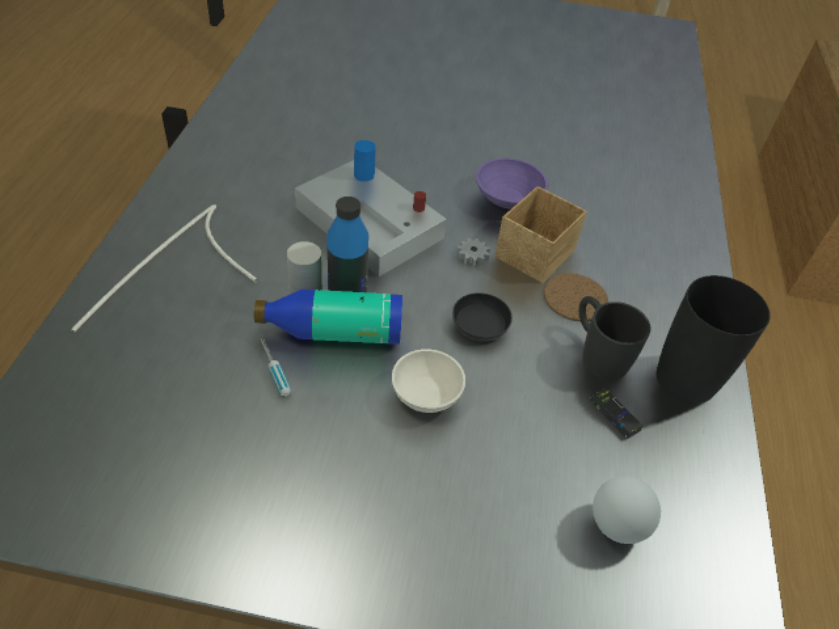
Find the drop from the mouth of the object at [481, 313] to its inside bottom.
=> About 0.6 inches
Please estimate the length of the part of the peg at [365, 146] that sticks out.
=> About 2.1 inches
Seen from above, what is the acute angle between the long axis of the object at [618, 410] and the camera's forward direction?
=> About 39°
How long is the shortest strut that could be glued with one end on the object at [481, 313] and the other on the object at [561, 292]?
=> About 2.6 inches
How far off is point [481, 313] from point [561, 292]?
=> About 5.0 inches
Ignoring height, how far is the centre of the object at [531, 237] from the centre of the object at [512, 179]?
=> About 5.1 inches
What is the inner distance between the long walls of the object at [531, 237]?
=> About 3.1 inches
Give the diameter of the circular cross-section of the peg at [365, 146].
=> About 1.3 inches
